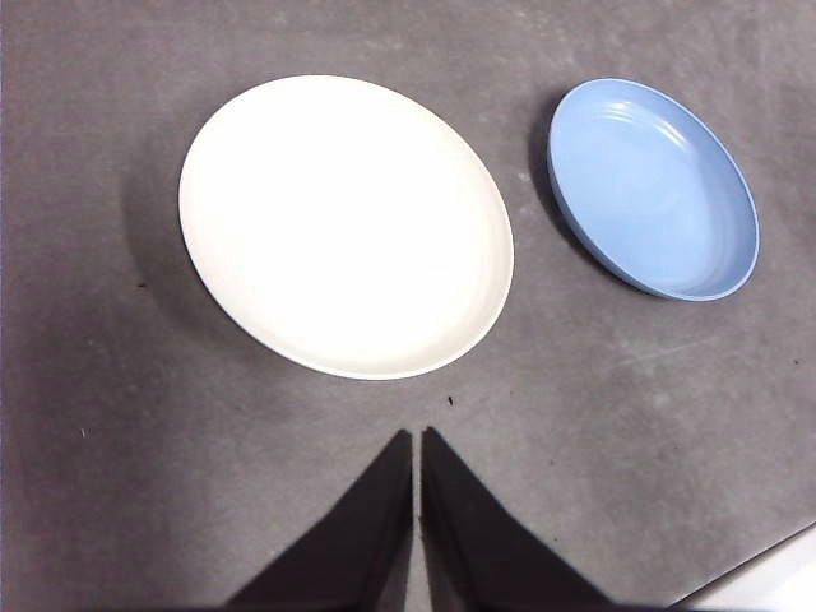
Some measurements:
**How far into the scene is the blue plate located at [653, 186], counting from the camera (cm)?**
About 48.8 cm

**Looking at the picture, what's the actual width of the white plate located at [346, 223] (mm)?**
About 202 mm

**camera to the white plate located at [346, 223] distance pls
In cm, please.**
About 36.8 cm

